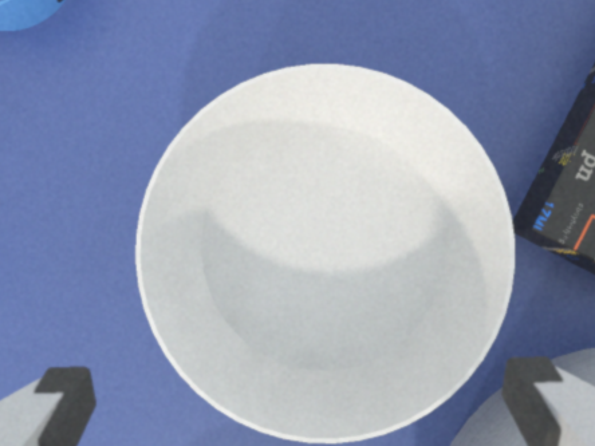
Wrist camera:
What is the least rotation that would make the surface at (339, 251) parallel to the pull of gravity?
90 deg
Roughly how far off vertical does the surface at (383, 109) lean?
13 deg
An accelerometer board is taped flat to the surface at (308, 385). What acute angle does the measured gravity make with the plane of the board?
22 deg
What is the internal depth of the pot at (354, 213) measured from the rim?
5.5 centimetres
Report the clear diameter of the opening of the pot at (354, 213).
14.0 centimetres
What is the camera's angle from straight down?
3 deg
